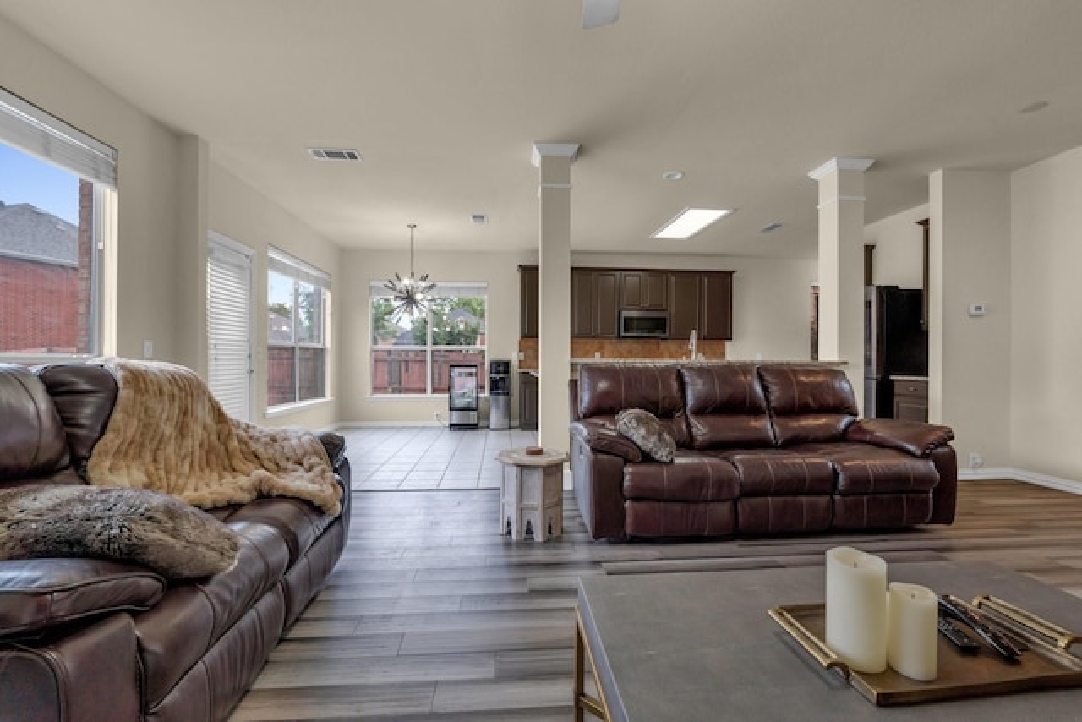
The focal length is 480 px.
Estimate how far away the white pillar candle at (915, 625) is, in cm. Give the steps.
Edges: (913, 584), (912, 680)
Physical size: about 18.3 cm
Size in pixels = sqrt((913 - 912)^2 + (680 - 584)^2) = 96 px
Distance = focal length * physical size / size in pixels = 480 * 18.3 / 96 = 91.5 cm
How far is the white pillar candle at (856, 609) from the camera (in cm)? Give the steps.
Edges: (855, 548), (855, 670)
Physical size: about 24.2 cm
Size in pixels = 670 - 548 = 122 px
Distance = focal length * physical size / size in pixels = 480 * 24.2 / 122 = 95.2 cm
